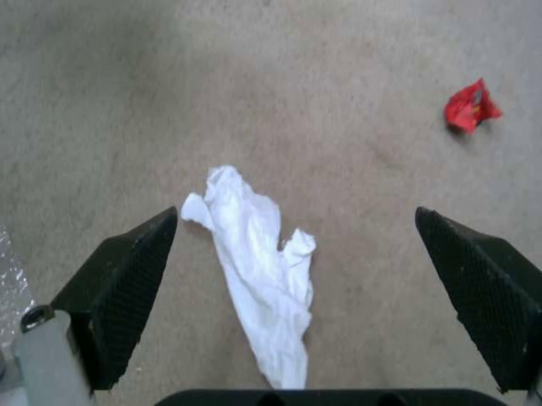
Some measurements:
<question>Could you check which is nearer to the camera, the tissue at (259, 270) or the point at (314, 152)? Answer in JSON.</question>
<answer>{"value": "tissue at (259, 270)"}</answer>
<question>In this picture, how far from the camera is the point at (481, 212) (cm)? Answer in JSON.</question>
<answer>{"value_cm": 28.9}</answer>
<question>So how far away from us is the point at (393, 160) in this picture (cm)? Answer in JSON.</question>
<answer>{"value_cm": 29.6}</answer>
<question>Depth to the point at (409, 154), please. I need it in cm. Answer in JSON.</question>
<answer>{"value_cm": 30.3}</answer>
